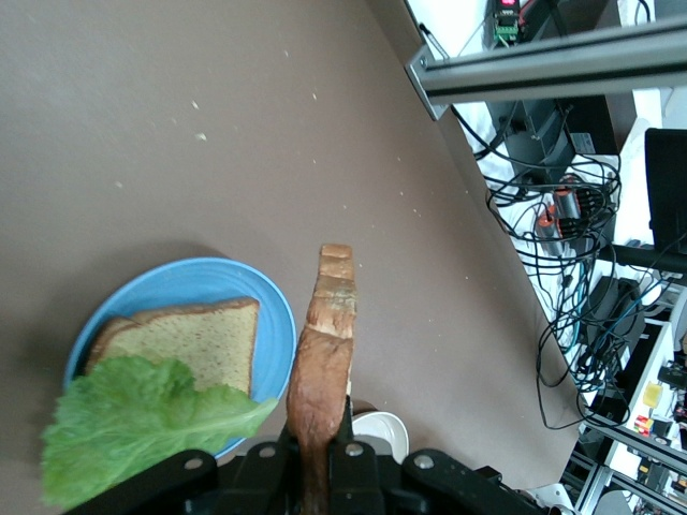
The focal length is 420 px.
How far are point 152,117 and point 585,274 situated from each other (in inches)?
37.12

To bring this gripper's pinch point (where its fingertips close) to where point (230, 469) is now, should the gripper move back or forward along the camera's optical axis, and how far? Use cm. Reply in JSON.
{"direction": "back", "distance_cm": 4.8}

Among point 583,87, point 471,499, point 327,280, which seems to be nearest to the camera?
point 471,499

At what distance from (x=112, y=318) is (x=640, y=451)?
1408mm

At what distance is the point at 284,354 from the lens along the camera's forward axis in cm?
42.7

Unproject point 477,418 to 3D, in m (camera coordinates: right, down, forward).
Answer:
(0.246, 0.297, 0.782)

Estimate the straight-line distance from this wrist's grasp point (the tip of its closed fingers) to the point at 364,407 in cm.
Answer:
41.7

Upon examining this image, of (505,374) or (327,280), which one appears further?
(505,374)

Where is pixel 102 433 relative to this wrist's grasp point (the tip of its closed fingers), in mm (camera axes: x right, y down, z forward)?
(-169, 64, 137)

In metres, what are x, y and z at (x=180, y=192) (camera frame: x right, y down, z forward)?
(-0.138, -0.058, 0.344)

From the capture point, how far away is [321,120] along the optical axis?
41.7 centimetres

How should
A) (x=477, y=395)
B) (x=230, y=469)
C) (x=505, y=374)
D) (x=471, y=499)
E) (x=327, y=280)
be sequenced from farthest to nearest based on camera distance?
1. (x=505, y=374)
2. (x=477, y=395)
3. (x=327, y=280)
4. (x=230, y=469)
5. (x=471, y=499)

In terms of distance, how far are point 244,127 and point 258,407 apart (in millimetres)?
253

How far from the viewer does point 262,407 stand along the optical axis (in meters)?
0.382

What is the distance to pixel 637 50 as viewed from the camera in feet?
1.078

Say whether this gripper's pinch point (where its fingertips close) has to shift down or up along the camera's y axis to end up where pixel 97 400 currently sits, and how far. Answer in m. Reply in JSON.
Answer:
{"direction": "down", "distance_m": 0.039}

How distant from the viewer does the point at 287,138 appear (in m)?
0.396

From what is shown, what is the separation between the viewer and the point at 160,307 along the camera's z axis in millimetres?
345

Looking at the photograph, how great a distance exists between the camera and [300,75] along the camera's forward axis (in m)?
0.391

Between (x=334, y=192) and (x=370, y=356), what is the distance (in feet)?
0.738

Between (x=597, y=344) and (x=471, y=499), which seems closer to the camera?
(x=471, y=499)

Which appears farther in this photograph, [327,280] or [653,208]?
[653,208]

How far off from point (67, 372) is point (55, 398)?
0.041 metres

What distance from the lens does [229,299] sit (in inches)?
15.06

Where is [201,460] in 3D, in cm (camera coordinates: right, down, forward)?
(-3.9, 5.3, 11.1)

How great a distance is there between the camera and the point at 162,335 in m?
0.337

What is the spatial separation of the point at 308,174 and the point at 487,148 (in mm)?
295
